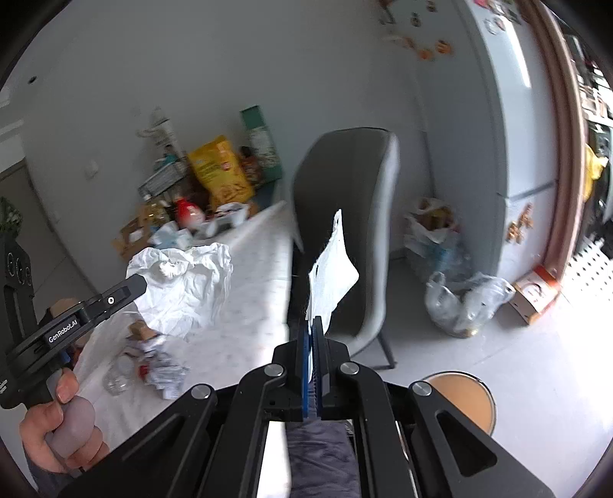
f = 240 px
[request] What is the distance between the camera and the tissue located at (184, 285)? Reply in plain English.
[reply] The camera is separated from the tissue located at (184, 285) by 20.4 centimetres.
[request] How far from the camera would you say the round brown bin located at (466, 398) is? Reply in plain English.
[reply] Relative to the camera, the round brown bin located at (466, 398) sits at a depth of 43.1 centimetres.
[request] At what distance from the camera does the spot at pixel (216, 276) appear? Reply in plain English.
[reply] The depth of the spot at pixel (216, 276) is 21.6 centimetres.
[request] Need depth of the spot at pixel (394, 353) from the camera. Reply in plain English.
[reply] From where the picture was taken, the spot at pixel (394, 353) is about 94.4 centimetres away.
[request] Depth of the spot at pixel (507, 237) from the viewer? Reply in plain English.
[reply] The z-distance from the camera to the spot at pixel (507, 237) is 65.7 centimetres.
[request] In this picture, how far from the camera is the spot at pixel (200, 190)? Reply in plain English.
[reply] The range from the camera to the spot at pixel (200, 190) is 101.7 centimetres.
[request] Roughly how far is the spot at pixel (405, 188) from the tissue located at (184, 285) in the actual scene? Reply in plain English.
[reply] The real-world distance between the spot at pixel (405, 188) and the tissue located at (184, 285) is approximately 117.3 centimetres.
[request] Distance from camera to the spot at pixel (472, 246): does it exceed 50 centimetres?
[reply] yes
